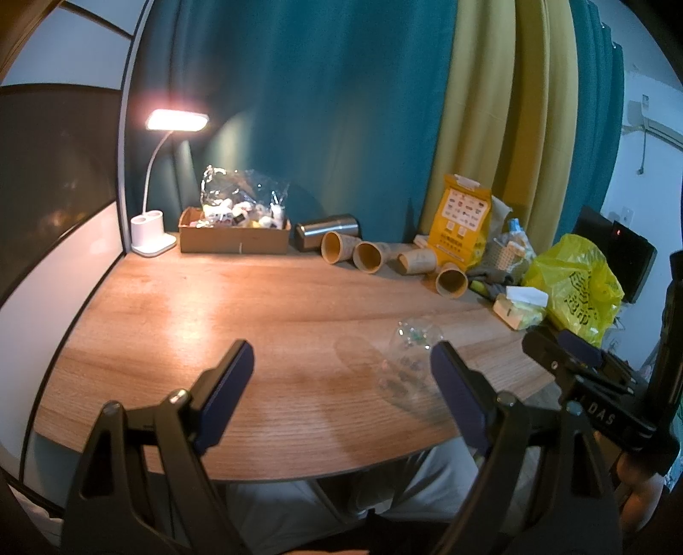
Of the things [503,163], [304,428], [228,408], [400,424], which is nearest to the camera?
[228,408]

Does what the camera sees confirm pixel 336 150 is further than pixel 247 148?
Yes

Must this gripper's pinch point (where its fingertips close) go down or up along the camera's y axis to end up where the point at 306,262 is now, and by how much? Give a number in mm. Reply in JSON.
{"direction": "up", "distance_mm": 67}

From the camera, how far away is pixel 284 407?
0.270 metres

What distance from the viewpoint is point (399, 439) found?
0.839ft

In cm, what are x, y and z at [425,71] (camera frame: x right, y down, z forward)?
(23.5, -56.6, 52.9)

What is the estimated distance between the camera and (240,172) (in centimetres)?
53.4

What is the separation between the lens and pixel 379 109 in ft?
1.872

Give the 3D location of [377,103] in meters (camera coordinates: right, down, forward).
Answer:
(0.095, -0.444, 0.559)

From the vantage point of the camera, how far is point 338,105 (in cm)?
54.1

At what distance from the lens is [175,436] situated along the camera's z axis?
0.054 metres

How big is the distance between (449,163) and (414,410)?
0.711 metres

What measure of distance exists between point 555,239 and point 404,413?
1073mm

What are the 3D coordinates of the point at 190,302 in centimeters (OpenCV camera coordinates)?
(-25.1, 4.3, 38.5)

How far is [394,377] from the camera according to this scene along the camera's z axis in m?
0.344

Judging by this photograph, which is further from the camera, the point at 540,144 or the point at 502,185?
the point at 502,185

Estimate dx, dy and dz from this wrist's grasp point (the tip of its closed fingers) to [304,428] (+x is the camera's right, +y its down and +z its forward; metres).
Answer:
(-0.039, 0.132, 0.120)

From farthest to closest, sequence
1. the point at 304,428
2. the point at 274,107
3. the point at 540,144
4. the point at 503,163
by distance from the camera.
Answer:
the point at 503,163, the point at 540,144, the point at 274,107, the point at 304,428

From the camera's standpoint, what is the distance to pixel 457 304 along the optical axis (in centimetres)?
54.8

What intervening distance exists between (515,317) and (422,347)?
36.0 cm

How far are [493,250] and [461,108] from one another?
1.447 ft

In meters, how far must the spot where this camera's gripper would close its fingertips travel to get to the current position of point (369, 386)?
0.224

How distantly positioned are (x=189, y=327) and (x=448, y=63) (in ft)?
2.979

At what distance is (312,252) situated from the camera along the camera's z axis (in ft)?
2.090

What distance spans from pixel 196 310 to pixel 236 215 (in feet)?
0.791

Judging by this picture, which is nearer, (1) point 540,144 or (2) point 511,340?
(2) point 511,340

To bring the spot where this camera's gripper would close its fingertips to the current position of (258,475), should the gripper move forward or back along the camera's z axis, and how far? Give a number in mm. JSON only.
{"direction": "forward", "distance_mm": 59}
